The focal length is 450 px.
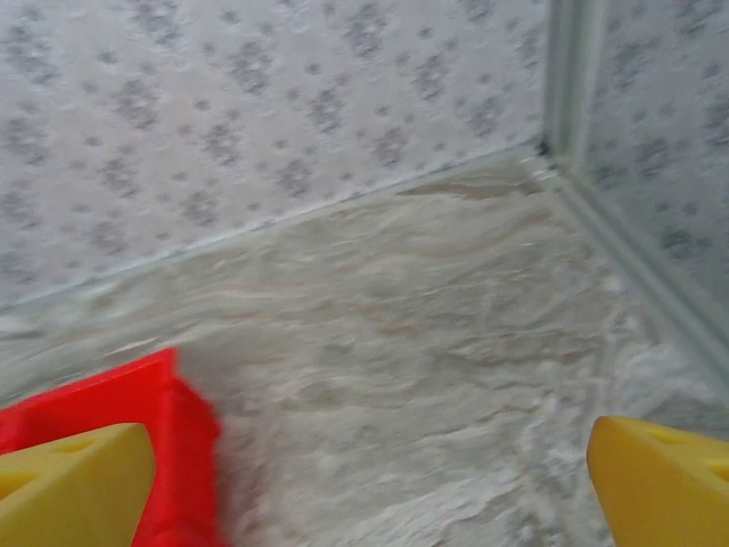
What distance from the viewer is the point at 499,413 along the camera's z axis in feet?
1.032

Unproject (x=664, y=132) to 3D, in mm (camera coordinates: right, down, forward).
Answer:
(257, -122, 379)

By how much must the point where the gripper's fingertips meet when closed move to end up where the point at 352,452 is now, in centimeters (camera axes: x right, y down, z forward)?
(-1.1, 9.3, 22.5)

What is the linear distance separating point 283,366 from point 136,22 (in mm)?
320

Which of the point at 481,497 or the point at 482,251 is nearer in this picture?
the point at 481,497

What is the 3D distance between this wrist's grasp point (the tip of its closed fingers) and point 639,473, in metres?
0.050

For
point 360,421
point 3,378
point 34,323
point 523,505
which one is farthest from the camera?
point 34,323

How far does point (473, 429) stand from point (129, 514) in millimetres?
263

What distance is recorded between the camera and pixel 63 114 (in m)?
0.414

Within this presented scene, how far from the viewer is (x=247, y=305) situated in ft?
1.444

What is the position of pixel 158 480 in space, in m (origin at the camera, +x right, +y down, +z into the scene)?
(-0.119, 0.119, 0.254)

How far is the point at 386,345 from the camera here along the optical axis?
1.224 ft

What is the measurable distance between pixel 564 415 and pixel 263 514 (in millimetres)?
218

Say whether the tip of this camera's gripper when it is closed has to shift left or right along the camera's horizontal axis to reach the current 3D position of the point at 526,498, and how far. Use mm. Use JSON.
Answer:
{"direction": "right", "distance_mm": 99}

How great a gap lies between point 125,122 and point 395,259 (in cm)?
29.6

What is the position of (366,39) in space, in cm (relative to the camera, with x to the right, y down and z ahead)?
(0.0, -22.5, 42.3)

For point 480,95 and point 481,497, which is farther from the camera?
point 480,95

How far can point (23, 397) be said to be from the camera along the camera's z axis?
42.6 centimetres

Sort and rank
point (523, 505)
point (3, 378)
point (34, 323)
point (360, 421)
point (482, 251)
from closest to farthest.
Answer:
point (523, 505), point (360, 421), point (482, 251), point (3, 378), point (34, 323)

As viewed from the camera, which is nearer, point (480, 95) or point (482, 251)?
point (482, 251)

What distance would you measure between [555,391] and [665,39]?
0.288m

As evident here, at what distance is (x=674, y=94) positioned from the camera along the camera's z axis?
13.98 inches

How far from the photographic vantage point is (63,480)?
0.225 ft

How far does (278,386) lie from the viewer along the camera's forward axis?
14.57 inches

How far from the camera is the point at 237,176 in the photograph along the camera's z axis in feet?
1.623

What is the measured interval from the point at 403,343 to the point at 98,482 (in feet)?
1.001

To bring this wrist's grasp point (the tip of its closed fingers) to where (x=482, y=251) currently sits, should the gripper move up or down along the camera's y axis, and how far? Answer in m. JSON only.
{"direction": "up", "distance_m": 0.057}
